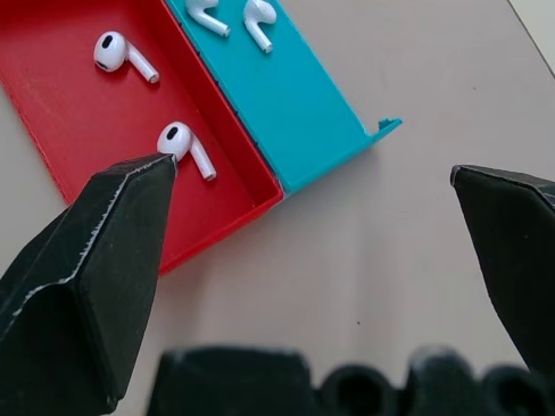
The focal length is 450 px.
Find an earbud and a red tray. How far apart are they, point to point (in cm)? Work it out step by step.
Earbud: pixel (175, 140), depth ≈ 19.4 cm
Red tray: pixel (39, 2), depth ≈ 20.8 cm
Difference across the image ≈ 9.3 cm
Depth difference = 20.8 - 19.4 = 1.4 cm
Straight-line distance = √(difference across the image² + depth difference²) = √(9.3² + 1.4²) = 9.4 cm
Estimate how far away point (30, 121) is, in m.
0.189
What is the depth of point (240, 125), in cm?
19.1
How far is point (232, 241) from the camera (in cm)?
20.1
